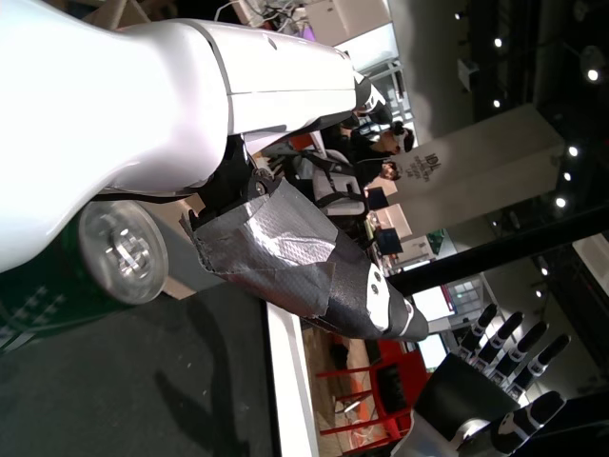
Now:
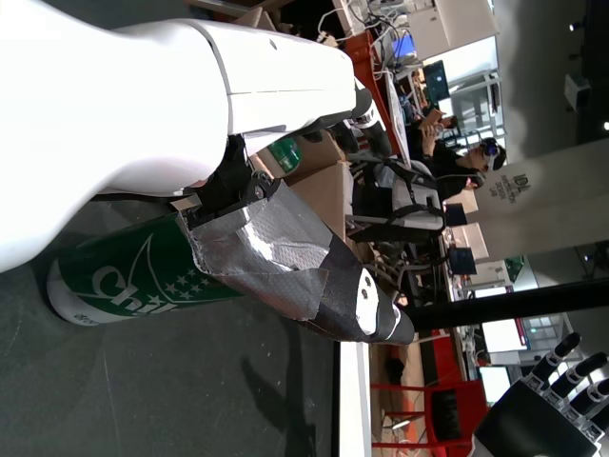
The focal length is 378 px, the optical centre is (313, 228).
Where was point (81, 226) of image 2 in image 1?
out of view
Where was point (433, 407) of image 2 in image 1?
[379, 383]
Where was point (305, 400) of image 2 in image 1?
[237, 405]
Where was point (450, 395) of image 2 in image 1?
[393, 369]
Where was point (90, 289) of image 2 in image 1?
out of view
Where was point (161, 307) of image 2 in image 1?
[14, 339]
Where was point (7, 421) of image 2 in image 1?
out of view
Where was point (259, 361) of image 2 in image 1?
[177, 375]
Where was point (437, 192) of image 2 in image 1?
[355, 178]
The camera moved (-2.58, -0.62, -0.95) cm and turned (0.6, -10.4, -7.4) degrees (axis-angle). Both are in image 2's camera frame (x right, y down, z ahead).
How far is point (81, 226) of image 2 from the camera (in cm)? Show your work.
Match in image 1: out of view, so can't triangulate
Estimated depth ≈ 24.7 cm
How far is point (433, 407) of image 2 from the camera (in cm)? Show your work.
Match in image 1: (379, 383)
Lens distortion: small
With the camera's turn undone = (379, 383) rotated by (-0.6, 10.4, 7.4) degrees = (431, 407)
Disparity in x = 431 − 433 = -2 px, too small to triangulate
Estimated depth ≈ 241.9 cm
